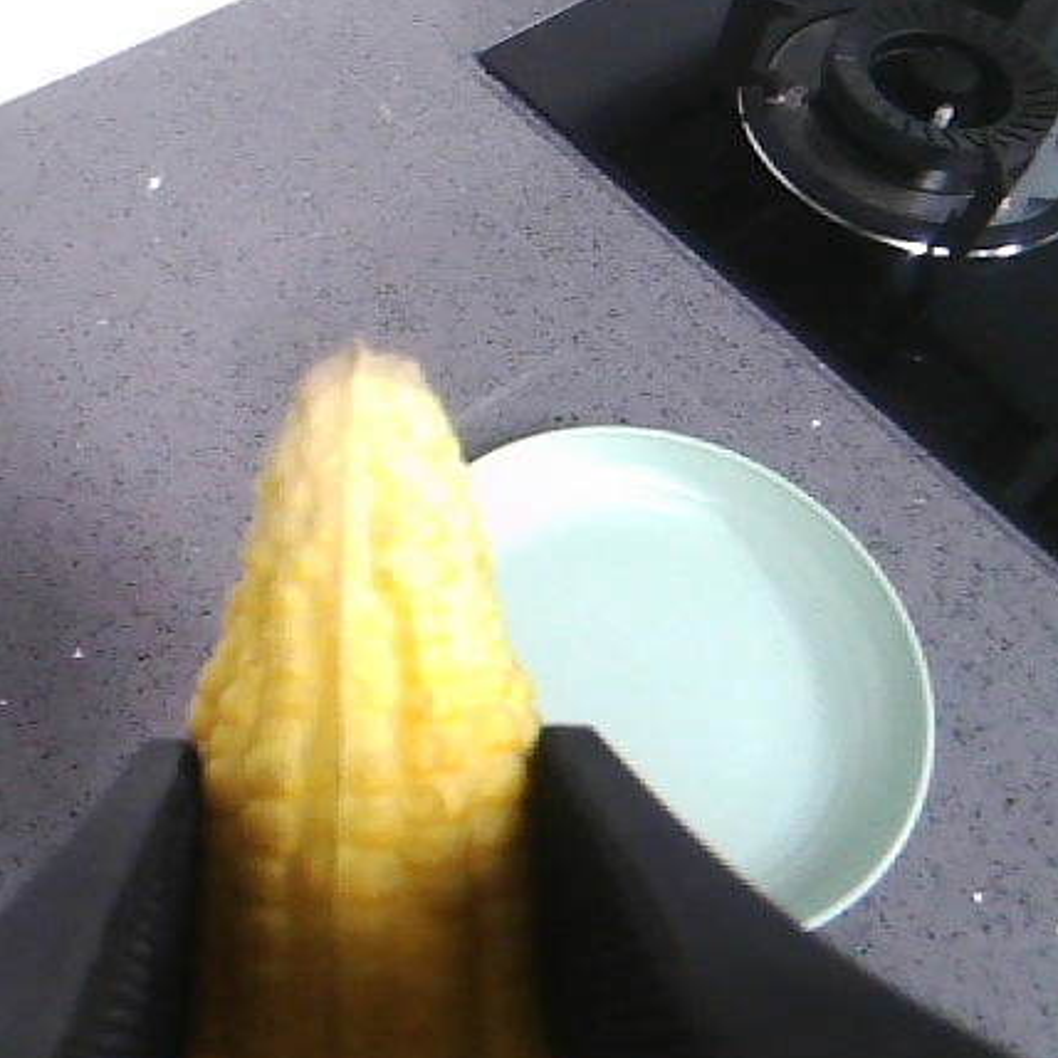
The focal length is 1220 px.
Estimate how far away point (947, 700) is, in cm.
45.6
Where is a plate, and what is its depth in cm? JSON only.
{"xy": [698, 616], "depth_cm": 46.2}
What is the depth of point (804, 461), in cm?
51.0
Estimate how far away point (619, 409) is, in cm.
51.9
